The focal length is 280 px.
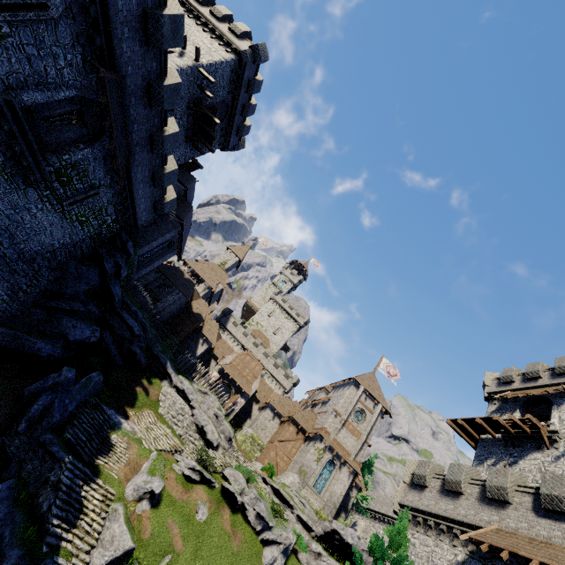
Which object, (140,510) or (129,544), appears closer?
(129,544)

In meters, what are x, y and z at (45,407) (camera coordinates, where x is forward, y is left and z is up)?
(17.22, 14.45, -7.61)

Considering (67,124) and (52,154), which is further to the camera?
(67,124)

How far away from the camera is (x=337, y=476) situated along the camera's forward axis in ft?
109

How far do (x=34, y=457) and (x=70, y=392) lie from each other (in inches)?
155

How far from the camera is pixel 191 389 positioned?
2989cm

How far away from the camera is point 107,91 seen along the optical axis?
12.6 metres

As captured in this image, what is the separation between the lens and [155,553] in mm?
16156

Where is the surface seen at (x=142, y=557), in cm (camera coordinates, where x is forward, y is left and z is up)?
(1540, 763, -1499)

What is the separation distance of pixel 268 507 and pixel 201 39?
4074cm

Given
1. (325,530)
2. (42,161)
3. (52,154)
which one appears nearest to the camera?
(42,161)

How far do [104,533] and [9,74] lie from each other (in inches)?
847

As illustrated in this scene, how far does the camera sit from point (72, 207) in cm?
1700

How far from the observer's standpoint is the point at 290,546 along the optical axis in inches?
925

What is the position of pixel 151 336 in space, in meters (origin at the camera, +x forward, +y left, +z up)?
(28.56, 13.25, -5.49)

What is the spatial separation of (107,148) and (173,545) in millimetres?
23141

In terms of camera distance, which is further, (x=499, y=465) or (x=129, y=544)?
(x=499, y=465)

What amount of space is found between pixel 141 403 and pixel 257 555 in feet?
50.5

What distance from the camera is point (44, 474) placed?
14.6 metres

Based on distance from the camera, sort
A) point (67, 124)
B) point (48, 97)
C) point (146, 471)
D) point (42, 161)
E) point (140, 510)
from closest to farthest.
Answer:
1. point (48, 97)
2. point (42, 161)
3. point (67, 124)
4. point (140, 510)
5. point (146, 471)

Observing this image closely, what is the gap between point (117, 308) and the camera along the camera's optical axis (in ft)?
81.5

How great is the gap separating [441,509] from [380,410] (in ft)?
68.5

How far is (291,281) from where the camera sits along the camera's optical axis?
7825 cm
